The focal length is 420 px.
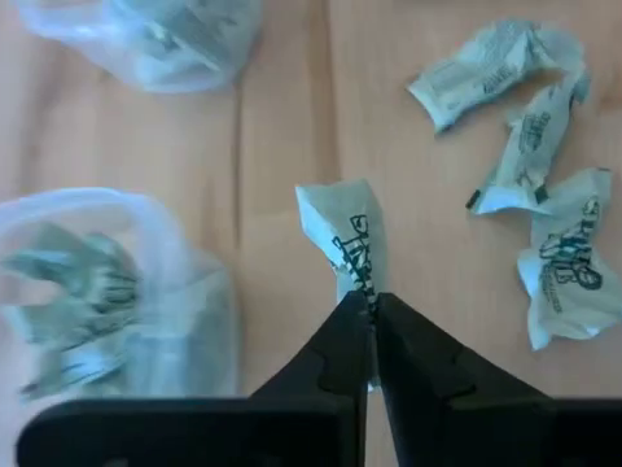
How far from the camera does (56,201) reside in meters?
0.12

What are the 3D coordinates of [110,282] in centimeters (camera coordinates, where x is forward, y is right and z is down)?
(14.0, -6.5, 1.6)

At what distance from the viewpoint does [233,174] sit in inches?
6.59

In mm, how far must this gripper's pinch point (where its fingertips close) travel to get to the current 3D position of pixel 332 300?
30

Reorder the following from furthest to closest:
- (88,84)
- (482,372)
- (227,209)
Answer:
(88,84) > (227,209) > (482,372)

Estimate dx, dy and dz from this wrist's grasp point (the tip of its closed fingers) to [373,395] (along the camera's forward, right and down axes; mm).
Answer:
(16, 3, 28)

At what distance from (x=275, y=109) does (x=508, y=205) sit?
0.10m

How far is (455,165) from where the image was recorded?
136 mm

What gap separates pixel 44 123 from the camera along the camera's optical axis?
23.3 cm

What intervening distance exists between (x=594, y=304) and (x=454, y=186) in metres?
0.05

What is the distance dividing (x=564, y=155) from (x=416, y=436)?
0.10 metres

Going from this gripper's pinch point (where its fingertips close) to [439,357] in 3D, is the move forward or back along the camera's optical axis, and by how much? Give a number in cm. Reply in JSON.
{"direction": "back", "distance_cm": 3.9}

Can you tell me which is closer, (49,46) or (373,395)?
(373,395)

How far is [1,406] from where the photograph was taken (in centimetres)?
17.2

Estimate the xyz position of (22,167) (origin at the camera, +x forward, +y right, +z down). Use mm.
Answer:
(228, -151, -34)

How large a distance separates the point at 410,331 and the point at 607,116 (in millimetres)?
100

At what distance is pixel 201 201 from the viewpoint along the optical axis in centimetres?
17.0

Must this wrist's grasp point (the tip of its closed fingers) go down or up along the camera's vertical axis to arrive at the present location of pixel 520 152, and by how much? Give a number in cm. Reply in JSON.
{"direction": "up", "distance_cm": 4.5}

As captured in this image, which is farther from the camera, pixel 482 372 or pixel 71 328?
pixel 71 328

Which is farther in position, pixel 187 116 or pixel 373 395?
pixel 187 116

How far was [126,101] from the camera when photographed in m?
0.21

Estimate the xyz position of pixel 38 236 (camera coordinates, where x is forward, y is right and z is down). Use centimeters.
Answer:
(14.0, -8.8, 0.1)

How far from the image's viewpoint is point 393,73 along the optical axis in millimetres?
155

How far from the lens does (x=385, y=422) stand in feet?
0.40

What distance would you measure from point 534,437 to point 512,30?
0.14m

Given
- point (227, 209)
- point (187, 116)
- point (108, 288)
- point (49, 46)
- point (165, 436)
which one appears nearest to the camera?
point (165, 436)
